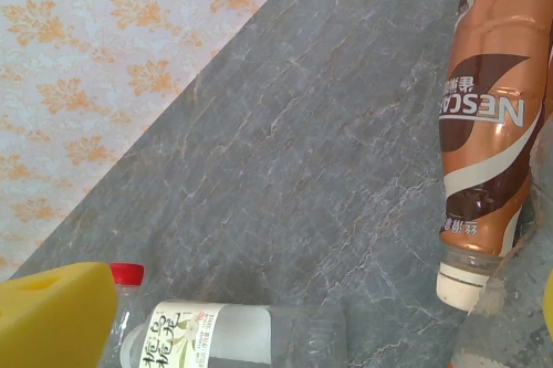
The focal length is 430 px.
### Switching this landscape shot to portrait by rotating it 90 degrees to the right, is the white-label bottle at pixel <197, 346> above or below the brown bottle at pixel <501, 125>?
above

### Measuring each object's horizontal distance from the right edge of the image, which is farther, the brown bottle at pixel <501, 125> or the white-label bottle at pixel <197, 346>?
the white-label bottle

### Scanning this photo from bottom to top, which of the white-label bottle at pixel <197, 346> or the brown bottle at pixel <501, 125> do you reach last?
the brown bottle

